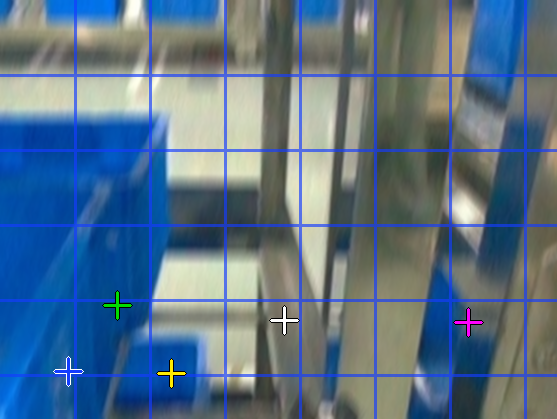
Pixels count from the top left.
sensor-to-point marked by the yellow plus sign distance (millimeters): 1231
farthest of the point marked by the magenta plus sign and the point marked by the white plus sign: point marked by the white plus sign
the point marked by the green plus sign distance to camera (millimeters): 669
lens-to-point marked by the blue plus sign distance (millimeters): 451
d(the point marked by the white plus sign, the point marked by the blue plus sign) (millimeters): 357
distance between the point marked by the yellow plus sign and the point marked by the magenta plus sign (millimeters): 890
